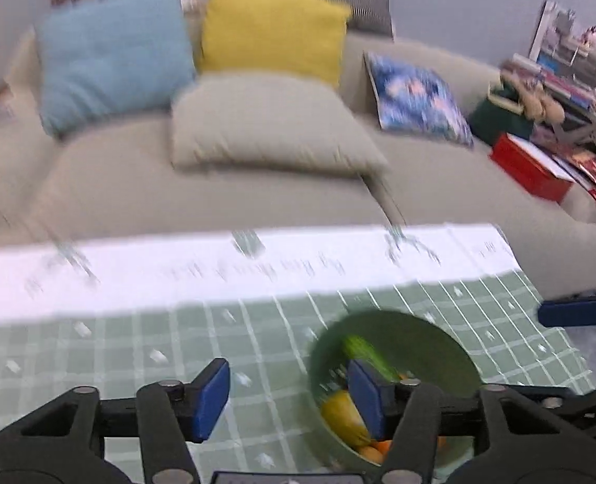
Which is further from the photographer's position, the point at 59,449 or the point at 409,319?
the point at 409,319

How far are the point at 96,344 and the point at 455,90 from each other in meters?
1.441

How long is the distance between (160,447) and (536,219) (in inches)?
42.83

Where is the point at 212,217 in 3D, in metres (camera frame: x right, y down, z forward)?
(-0.145, -0.043, 0.651)

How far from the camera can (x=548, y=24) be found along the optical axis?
1391 millimetres

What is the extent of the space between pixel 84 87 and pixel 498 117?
1270 mm

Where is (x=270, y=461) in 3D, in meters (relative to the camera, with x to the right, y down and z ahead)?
(-0.027, 0.217, 0.341)

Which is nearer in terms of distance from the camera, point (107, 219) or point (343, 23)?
point (107, 219)

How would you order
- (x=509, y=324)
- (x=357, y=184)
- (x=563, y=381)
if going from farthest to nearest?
(x=357, y=184) > (x=509, y=324) > (x=563, y=381)

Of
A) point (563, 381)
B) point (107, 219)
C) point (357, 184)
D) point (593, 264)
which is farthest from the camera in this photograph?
point (593, 264)

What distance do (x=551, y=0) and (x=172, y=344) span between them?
6.972ft

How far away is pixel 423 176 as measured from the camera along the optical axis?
36.01 inches

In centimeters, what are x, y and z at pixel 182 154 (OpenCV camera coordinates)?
(-22.3, -17.1, 72.1)

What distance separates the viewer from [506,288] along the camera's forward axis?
63.3 cm

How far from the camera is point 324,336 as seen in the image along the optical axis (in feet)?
1.289

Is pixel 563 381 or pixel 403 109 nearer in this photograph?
pixel 563 381

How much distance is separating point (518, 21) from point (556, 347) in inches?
63.18

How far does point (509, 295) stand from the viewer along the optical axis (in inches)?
24.31

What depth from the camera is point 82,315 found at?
0.438 m

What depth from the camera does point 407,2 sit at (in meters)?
1.280

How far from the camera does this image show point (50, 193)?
64.4 cm

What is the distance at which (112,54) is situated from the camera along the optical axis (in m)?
0.858

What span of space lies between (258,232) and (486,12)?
152.0 cm
